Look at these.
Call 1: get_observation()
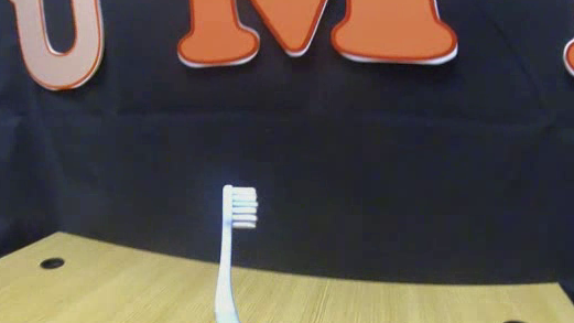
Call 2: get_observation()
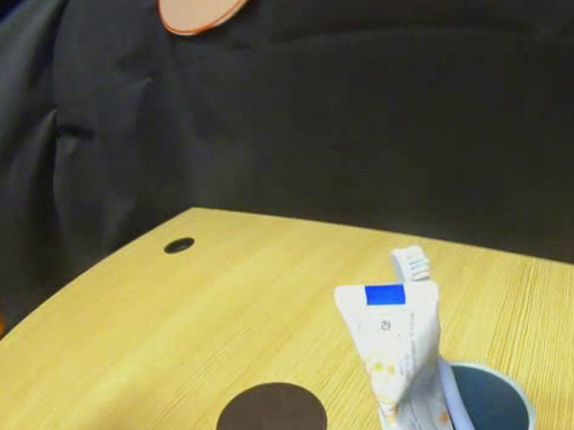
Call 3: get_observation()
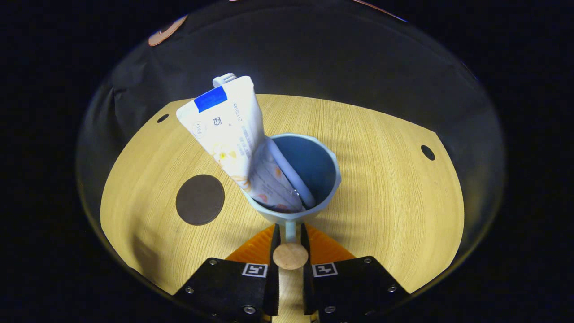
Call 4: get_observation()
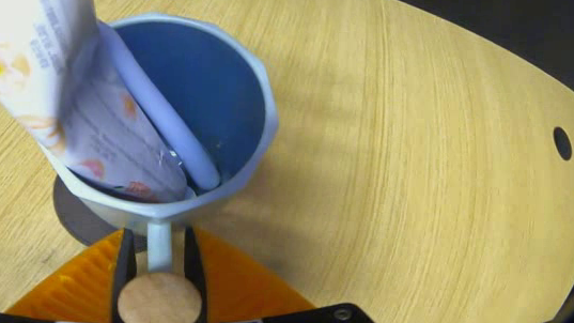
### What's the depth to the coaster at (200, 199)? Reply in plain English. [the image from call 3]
The distance between the camera and the coaster at (200, 199) comes out to 0.22 m.

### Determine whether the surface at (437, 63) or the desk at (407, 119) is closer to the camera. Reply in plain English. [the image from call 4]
Between the desk at (407, 119) and the surface at (437, 63), the nearer to the camera turns out to be the desk at (407, 119).

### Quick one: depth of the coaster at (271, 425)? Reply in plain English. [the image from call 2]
In camera coordinates, the coaster at (271, 425) has a depth of 0.28 m.

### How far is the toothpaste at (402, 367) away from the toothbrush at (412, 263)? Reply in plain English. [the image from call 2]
The toothpaste at (402, 367) and the toothbrush at (412, 263) are 0.05 m apart.

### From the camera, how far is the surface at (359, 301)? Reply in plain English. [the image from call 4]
Along the camera's viewing axis, the surface at (359, 301) is 0.20 m out.

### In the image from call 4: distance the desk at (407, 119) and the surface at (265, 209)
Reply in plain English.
The desk at (407, 119) and the surface at (265, 209) are 0.14 m apart.

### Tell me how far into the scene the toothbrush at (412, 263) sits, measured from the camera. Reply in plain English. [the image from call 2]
The estimated depth of the toothbrush at (412, 263) from the camera is 0.15 m.

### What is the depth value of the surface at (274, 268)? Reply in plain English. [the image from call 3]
The camera sees the surface at (274, 268) at a depth of 0.07 m.

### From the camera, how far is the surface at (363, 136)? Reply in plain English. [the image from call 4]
The surface at (363, 136) has a depth from the camera of 0.25 m.

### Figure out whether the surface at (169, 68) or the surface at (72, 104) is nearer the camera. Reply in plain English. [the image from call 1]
In the comparison between the surface at (72, 104) and the surface at (169, 68), the closer to the camera is the surface at (169, 68).

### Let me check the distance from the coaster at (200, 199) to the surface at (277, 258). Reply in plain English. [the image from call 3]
The actual distance between the coaster at (200, 199) and the surface at (277, 258) is close to 0.21 m.

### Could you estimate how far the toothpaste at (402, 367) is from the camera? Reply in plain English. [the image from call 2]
The range from the camera to the toothpaste at (402, 367) is 0.12 m.

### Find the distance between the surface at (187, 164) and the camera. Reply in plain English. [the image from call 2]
The surface at (187, 164) appears at a camera distance of 0.75 m.

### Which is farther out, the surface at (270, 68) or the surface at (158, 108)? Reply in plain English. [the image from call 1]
Of the pair the surface at (270, 68) and the surface at (158, 108), the one farther out is the surface at (158, 108).

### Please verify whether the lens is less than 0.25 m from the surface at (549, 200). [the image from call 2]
no

